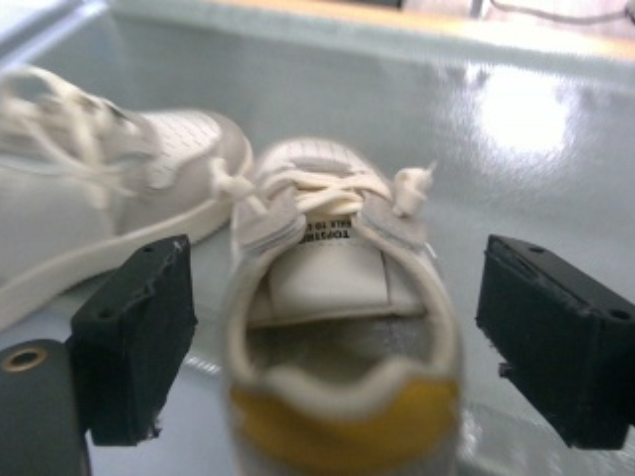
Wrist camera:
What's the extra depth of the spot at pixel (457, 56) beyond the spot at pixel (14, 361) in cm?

22.5cm more distance.

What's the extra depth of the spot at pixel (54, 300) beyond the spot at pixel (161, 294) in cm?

9.6cm more distance.

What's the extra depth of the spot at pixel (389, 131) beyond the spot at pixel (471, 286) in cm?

6.1cm more distance.

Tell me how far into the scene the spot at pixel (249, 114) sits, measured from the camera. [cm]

25.1cm or so.

